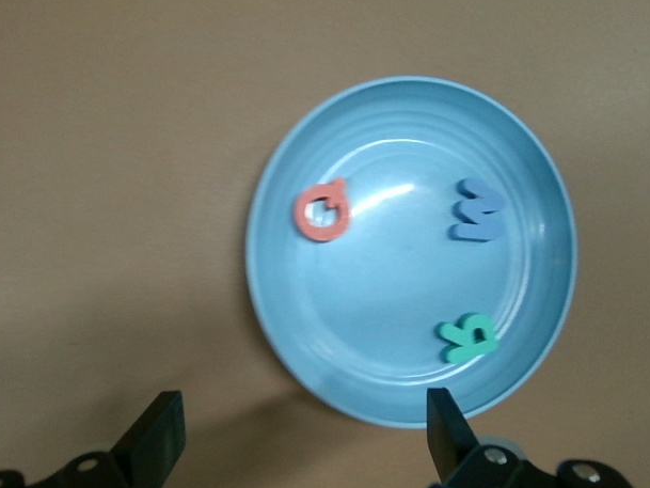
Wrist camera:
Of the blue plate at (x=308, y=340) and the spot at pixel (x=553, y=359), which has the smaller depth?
the blue plate at (x=308, y=340)
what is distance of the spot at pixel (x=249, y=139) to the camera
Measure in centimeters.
The spot at pixel (x=249, y=139) sits about 23.9 cm away.
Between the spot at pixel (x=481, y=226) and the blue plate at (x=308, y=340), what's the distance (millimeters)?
That's roughly 125 mm.
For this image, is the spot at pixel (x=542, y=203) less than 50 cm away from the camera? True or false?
True
